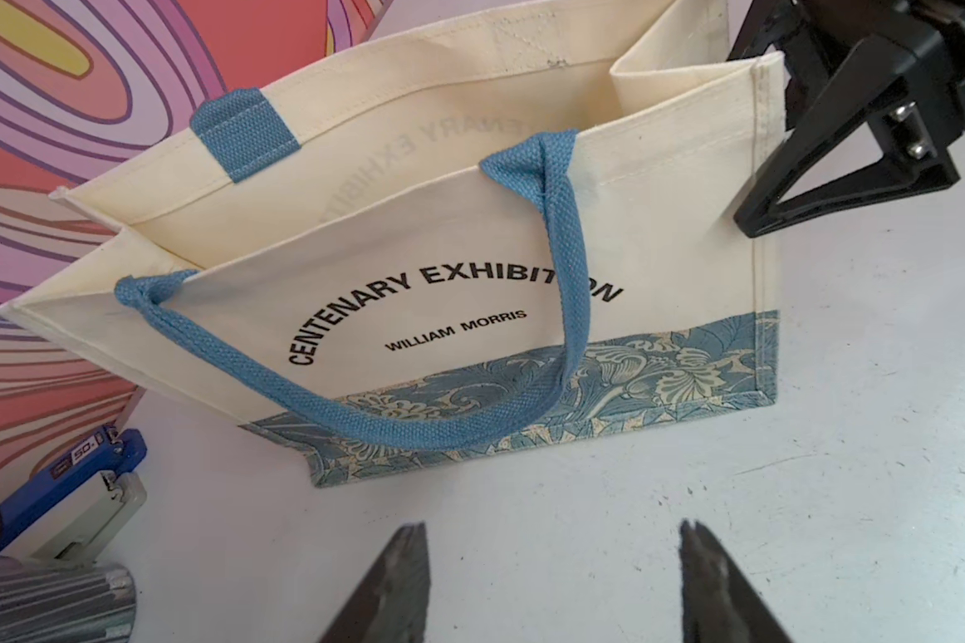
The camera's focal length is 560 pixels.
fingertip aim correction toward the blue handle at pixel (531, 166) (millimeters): left 6 and up 20
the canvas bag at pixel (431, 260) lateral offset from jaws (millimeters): left 50
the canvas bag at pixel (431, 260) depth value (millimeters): 239
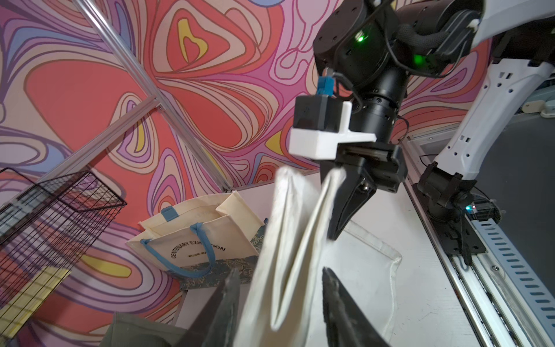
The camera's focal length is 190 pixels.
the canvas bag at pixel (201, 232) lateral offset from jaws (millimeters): left 181
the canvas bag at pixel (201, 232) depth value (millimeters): 453
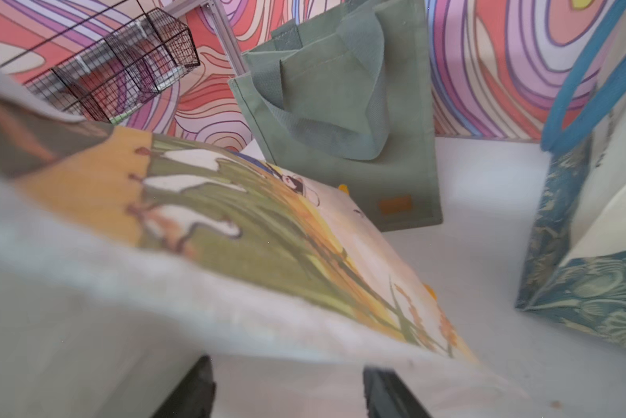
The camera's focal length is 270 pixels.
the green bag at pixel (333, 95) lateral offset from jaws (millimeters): right 50
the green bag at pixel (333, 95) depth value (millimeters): 351
